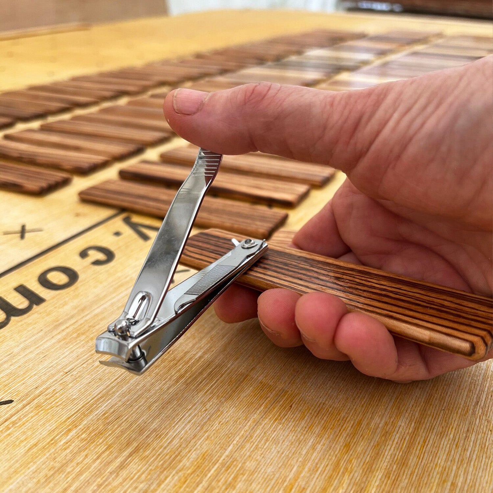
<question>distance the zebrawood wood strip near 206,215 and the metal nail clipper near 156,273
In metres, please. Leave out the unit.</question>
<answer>0.133</answer>
